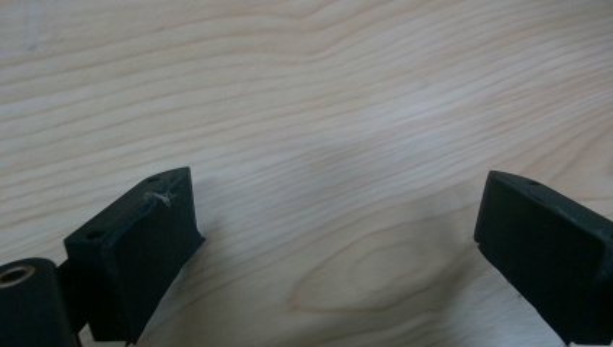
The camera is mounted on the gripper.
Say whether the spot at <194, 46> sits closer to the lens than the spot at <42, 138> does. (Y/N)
N.
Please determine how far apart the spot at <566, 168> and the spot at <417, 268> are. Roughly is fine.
Roughly 73 mm.
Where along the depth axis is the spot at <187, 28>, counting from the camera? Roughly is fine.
Roughly 148 mm.
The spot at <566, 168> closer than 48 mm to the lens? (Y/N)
N.
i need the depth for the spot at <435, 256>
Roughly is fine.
Roughly 102 mm.
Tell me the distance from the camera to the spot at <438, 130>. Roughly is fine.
Roughly 124 mm.
